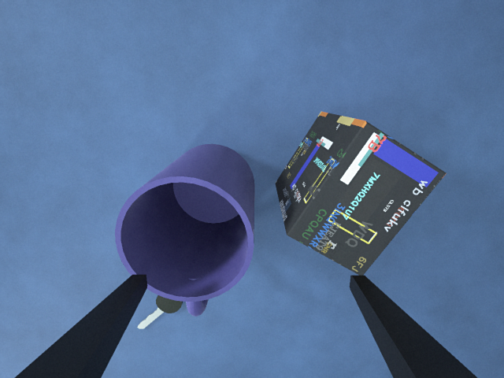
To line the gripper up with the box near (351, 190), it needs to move 5.1 cm to the right.
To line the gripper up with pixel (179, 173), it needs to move 3.5 cm to the left.
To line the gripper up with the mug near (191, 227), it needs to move 4.7 cm to the left.
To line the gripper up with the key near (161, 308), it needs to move 8.6 cm to the left.
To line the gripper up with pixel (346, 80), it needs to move 7.4 cm to the right.
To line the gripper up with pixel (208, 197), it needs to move 3.5 cm to the left.
